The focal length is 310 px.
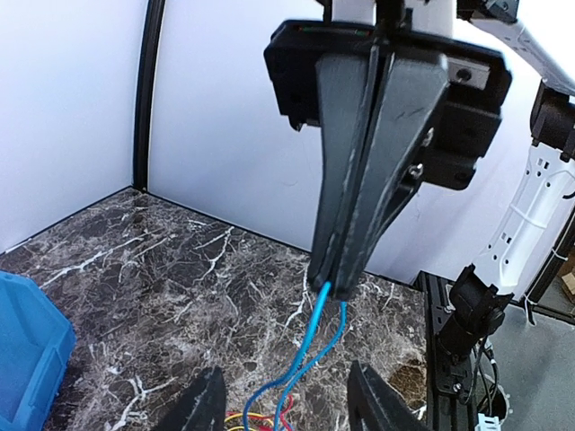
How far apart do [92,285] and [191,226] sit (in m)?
0.24

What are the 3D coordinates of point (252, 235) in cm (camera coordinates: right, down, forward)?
(-5.5, 3.8, 62.0)

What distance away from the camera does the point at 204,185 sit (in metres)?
0.72

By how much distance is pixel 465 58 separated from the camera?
93 mm

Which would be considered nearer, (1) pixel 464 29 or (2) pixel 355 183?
(2) pixel 355 183

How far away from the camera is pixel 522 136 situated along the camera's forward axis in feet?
1.48

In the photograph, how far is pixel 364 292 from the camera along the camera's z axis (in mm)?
523

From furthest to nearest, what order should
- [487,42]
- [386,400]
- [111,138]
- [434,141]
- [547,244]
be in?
[111,138] → [547,244] → [487,42] → [434,141] → [386,400]

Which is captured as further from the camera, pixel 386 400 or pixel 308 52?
pixel 308 52

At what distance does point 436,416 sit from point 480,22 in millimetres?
437

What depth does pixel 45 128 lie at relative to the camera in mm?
443

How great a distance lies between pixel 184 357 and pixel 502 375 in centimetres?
49.1

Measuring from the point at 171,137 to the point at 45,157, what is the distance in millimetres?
312

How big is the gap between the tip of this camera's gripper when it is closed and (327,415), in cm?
28.2

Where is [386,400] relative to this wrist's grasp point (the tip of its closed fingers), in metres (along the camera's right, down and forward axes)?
(0.025, -0.007, -0.027)

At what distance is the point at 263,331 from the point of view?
0.41m

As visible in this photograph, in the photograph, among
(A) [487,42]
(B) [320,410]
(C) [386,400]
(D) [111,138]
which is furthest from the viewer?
(D) [111,138]

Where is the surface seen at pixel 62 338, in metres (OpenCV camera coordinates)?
(-0.233, 0.130, 0.256)

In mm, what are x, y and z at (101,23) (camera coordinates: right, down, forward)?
(-359, -387, 461)

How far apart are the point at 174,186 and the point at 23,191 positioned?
38.4 cm

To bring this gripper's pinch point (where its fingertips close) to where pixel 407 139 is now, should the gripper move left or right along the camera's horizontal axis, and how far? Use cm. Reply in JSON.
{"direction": "right", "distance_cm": 3.5}

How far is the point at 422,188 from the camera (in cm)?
55.7

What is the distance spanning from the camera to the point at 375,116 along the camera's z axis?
8.9 centimetres

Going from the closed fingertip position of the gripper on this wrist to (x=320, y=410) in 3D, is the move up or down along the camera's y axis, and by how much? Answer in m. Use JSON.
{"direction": "down", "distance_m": 0.173}

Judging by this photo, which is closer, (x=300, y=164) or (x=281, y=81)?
(x=281, y=81)

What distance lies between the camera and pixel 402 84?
87mm

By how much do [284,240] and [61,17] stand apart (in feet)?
2.16
